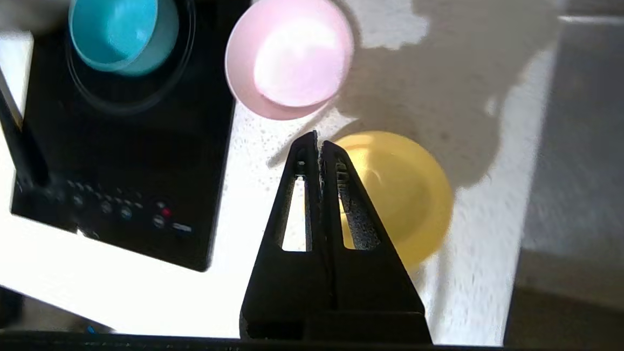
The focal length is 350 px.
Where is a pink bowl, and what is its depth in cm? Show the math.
Pixel: (288, 54)
Edges: (235, 27), (343, 81)
Size in the image = √((343 − 235)² + (81 − 27)²) = 121 px
Physical size ≈ 12.2 cm
Distance = focal length × physical size ÷ size in the image = 350 × 12.2 ÷ 121 = 35.3 cm
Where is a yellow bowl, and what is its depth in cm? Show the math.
Pixel: (399, 194)
Edges: (375, 131), (439, 246)
Size in the image = √((439 − 375)² + (246 − 131)²) = 132 px
Physical size ≈ 10.5 cm
Distance = focal length × physical size ÷ size in the image = 350 × 10.5 ÷ 132 = 27.8 cm
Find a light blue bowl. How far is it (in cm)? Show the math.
Pixel: (117, 17)
Edges: (68, 19), (178, 19)
Size in the image = 178 − 68 = 110 px
Physical size ≈ 12.6 cm
Distance = focal length × physical size ÷ size in the image = 350 × 12.6 ÷ 110 = 40.1 cm
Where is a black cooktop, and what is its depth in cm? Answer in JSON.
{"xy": [125, 152], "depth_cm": 41.9}
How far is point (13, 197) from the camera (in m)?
0.47
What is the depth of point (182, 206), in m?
0.39
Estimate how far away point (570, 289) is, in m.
0.92
